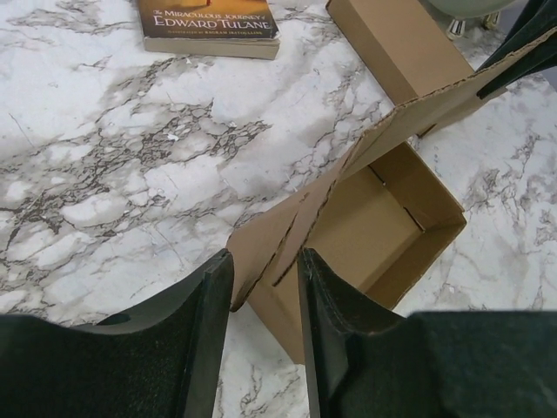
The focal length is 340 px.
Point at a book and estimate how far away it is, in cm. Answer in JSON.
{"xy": [224, 28], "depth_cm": 32.0}
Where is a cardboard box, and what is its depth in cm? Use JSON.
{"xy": [378, 215], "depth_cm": 31.9}
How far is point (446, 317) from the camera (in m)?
0.033
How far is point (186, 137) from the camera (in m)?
0.283
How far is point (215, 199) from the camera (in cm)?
27.1
